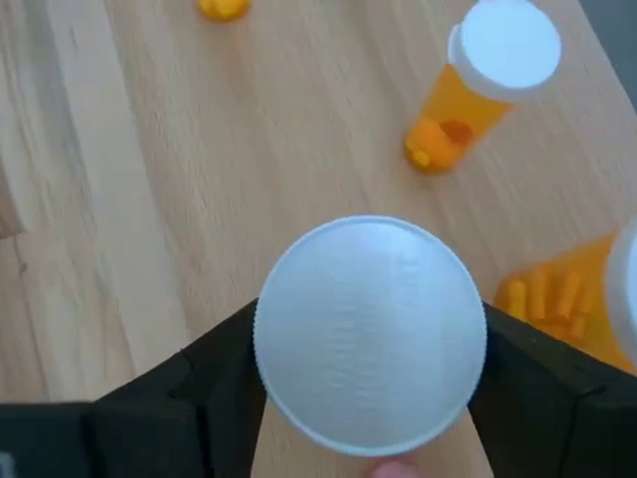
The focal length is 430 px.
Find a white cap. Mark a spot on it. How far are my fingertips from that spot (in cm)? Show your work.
Where the fingertips would meet: at (361, 314), depth ~ 10.9 cm
White cap: at (370, 325), depth ~ 8.1 cm
Forward = object depth - fingertip depth = 8.1 - 10.9 = -2.8 cm
Right of the fingertips ~ -0.1 cm
Down from the fingertips ~ -0.3 cm
Total distance = sqrt(forward**2 + right**2 + down**2) = sqrt((-2.8)**2 + (-0.1)**2 + (-0.3)**2) = 2.8 cm
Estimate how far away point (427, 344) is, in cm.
8.0
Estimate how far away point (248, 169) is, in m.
0.158
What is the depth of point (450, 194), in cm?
16.3
